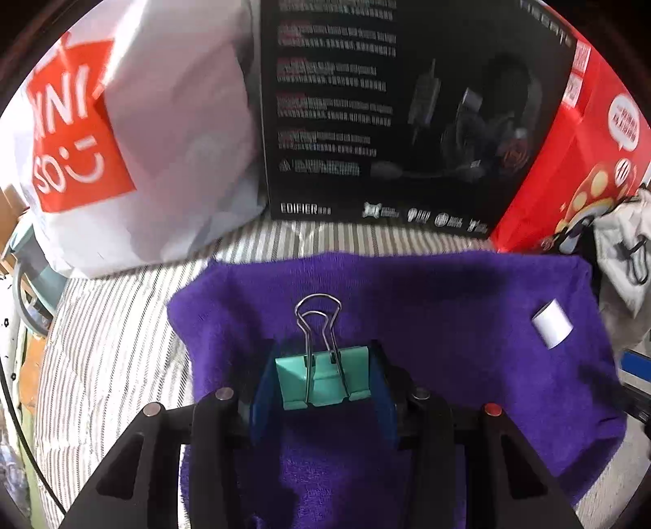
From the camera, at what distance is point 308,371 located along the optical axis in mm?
101

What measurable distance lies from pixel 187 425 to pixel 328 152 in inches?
6.48

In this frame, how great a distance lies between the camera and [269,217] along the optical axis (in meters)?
0.201

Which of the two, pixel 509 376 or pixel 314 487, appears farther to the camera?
pixel 509 376

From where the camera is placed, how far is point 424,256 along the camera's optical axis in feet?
0.466

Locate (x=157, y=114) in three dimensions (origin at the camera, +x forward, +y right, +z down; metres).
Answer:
(0.075, -0.073, -0.075)

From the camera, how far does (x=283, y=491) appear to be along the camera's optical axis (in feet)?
0.301

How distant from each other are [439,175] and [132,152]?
190 millimetres

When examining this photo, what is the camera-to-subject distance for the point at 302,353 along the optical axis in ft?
0.411

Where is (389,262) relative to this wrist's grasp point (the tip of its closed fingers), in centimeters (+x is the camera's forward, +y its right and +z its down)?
(0.8, 3.9, -4.6)

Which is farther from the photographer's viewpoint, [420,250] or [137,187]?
[420,250]

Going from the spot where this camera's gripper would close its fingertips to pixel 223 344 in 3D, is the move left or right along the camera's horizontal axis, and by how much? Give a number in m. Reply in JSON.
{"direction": "left", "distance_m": 0.046}

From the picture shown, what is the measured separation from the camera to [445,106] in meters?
0.112

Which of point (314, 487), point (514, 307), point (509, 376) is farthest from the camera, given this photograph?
point (514, 307)

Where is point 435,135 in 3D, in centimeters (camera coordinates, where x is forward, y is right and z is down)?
(13.1, 7.4, -9.6)

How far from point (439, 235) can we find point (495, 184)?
7.1 cm

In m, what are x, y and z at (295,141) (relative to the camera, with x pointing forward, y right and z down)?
(0.143, -0.017, -0.090)

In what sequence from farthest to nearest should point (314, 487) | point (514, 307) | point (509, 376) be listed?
point (514, 307) > point (509, 376) > point (314, 487)

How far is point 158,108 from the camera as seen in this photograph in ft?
0.238

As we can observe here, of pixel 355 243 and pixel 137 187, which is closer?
pixel 137 187

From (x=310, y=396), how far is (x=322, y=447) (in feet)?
0.114

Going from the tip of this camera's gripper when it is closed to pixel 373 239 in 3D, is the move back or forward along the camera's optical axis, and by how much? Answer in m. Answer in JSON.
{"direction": "forward", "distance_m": 0.065}

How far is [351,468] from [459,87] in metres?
0.224

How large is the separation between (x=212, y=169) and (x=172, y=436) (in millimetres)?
140

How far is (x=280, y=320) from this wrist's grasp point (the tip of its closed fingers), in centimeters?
2.7

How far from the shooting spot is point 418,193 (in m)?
0.172

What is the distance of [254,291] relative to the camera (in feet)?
0.425
